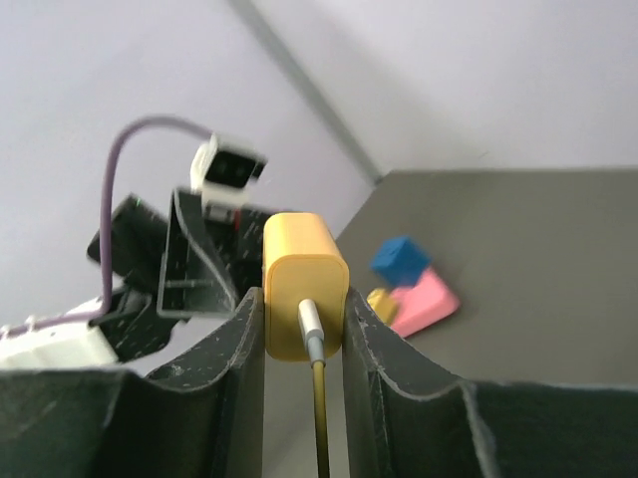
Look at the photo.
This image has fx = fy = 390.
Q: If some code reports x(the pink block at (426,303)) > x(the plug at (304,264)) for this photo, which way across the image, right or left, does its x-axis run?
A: Right.
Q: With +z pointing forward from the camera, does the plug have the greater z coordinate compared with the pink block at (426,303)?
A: No.
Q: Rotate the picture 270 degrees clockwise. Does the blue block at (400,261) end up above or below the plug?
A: Above.
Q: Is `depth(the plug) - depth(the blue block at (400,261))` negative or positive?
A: Negative.
